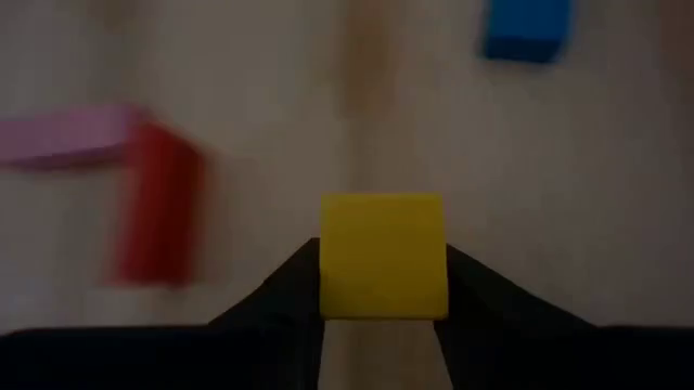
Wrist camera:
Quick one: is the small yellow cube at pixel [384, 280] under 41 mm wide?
Yes.
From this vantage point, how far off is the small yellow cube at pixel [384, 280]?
About 78 mm.
